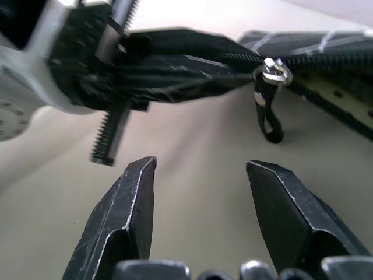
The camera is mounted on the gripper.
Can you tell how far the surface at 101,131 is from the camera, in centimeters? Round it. 12
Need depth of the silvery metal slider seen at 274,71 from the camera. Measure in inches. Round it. 4
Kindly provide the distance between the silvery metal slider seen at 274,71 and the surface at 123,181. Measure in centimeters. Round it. 7
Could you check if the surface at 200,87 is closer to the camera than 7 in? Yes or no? Yes
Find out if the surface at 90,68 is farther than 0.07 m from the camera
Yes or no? Yes
